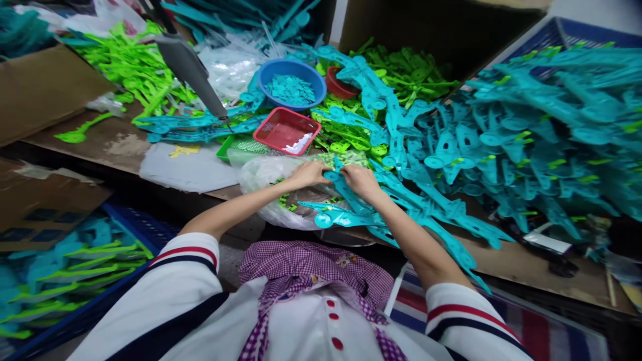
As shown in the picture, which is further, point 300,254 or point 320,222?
point 300,254

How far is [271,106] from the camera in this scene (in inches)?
19.56

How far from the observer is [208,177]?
1.432ft

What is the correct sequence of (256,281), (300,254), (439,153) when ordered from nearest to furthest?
(256,281) → (439,153) → (300,254)

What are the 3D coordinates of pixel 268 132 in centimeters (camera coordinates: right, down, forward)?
(-13.8, -19.8, 47.6)

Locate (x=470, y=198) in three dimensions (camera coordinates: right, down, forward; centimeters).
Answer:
(50.3, 6.9, 50.3)

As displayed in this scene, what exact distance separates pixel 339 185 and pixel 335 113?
0.27 m

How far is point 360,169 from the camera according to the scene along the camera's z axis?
1.160 feet

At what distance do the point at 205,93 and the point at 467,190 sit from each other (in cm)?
70.7

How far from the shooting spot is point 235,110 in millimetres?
466

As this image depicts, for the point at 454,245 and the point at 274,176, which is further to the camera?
the point at 454,245

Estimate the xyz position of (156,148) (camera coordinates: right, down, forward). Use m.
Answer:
(-0.461, -0.133, 0.460)

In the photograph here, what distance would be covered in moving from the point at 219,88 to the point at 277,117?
10.10 inches

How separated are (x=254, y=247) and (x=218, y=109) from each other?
522mm

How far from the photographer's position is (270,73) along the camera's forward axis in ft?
1.49

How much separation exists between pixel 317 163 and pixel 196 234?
0.29 metres

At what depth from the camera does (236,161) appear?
388mm

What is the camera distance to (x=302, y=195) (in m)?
0.45

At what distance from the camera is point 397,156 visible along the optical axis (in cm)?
47.2

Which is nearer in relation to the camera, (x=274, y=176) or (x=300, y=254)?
(x=274, y=176)

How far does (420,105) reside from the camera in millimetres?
535

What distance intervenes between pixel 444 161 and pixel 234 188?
1.760 ft

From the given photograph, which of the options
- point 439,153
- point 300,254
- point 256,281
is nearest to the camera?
point 256,281
